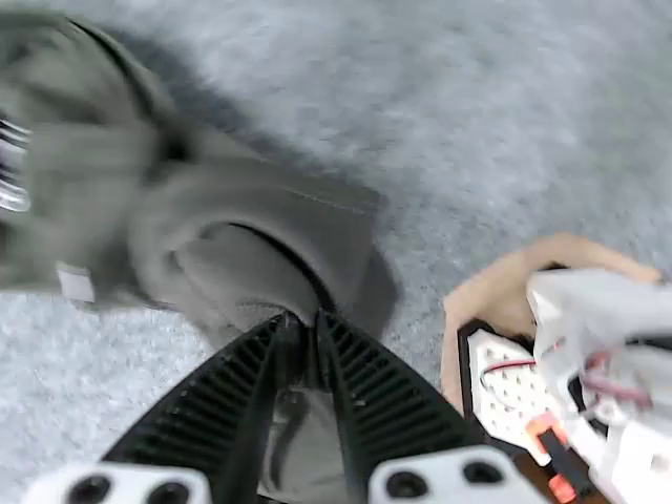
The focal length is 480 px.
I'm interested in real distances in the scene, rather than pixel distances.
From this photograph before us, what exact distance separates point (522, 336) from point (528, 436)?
0.055 m

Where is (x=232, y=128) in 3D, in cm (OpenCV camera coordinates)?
(-4.8, -6.2, 25.4)

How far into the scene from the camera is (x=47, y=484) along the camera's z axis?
7.0 centimetres

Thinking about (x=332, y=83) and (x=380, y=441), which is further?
(x=332, y=83)

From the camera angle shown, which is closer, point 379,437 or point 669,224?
point 379,437

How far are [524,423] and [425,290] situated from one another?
94mm

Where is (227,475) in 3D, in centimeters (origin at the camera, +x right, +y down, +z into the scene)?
(-1.5, 3.7, 7.7)

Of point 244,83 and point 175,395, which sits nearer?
point 175,395

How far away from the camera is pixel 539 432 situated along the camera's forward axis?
0.269 metres

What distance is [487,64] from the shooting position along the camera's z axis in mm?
252

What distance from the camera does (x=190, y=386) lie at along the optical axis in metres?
0.096

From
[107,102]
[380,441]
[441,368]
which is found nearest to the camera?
[380,441]

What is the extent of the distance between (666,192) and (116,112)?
29.7cm

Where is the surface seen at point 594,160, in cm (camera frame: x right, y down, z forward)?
(14.9, -4.7, 26.4)

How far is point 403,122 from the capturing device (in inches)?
10.08

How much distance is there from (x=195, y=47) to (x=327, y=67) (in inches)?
2.68

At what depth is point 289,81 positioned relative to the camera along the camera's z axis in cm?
25.1

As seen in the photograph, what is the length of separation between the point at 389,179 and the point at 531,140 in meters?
0.080

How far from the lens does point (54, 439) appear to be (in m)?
0.279

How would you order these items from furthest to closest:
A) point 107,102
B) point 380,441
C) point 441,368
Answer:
point 441,368 → point 107,102 → point 380,441

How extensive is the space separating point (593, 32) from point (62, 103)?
0.900ft

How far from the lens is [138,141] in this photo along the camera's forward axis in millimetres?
233

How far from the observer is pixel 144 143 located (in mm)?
234
